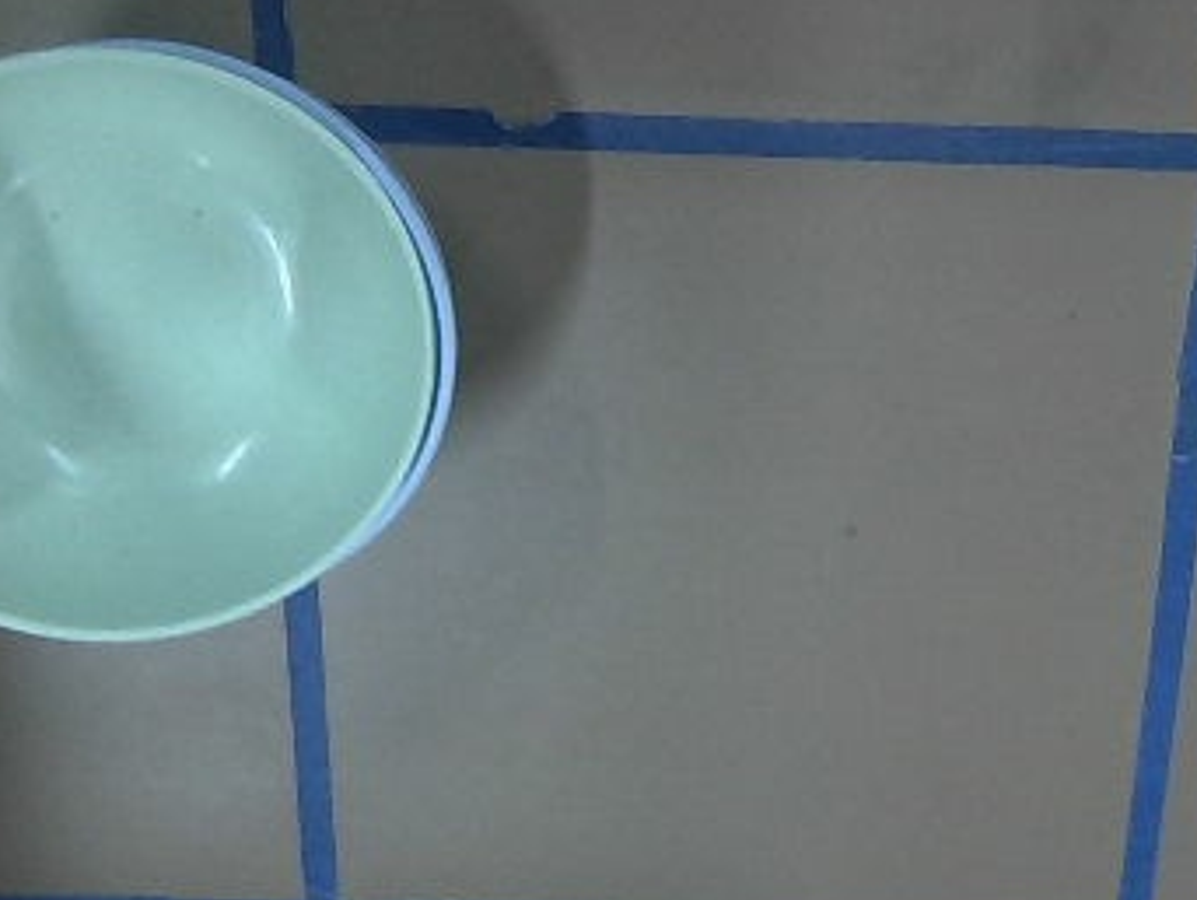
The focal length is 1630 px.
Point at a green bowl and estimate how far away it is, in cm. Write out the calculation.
Location: (103, 306)
Edge pixels: (103, 47), (103, 639)
Size in the image = 639 − 47 = 592 px
True size ≈ 13.5 cm
Depth = focal length × true size / size in the image = 1630 × 13.5 / 592 = 37.2 cm
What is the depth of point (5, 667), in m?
0.466
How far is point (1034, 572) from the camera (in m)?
0.462
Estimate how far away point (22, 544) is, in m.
0.386
